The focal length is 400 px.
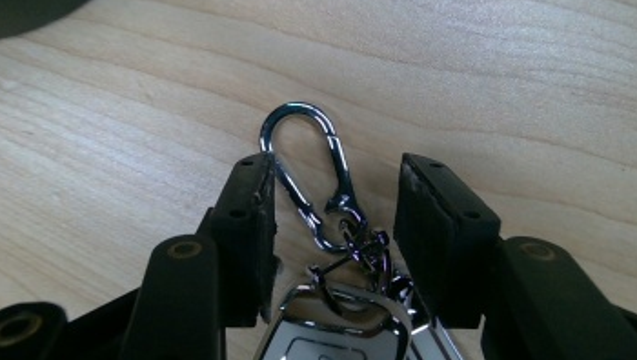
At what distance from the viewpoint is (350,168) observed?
4.55 inches

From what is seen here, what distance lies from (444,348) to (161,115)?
10.2 centimetres

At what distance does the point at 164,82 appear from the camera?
11.2cm

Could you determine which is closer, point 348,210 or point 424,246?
point 424,246

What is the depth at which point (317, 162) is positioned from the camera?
4.56 inches

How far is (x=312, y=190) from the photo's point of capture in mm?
117

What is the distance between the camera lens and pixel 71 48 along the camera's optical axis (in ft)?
0.365

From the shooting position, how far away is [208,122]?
11.4 cm

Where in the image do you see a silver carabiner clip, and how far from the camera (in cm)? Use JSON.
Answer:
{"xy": [303, 160], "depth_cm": 11.6}

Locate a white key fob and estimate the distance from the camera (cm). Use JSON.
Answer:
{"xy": [330, 355], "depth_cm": 10.4}

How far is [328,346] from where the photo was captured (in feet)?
0.339

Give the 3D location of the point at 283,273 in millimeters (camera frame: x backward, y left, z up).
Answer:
(-122, 11, -29)

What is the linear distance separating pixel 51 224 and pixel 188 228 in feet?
0.144

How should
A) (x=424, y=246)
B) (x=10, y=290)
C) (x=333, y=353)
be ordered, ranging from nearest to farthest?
(x=424, y=246) → (x=333, y=353) → (x=10, y=290)

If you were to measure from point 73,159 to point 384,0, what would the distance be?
0.102 m

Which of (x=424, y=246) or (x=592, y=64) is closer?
(x=424, y=246)

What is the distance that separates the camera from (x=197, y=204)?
0.119m

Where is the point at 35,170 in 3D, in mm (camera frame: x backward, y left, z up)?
(-118, 87, 3)

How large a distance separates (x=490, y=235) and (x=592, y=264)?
0.071 m
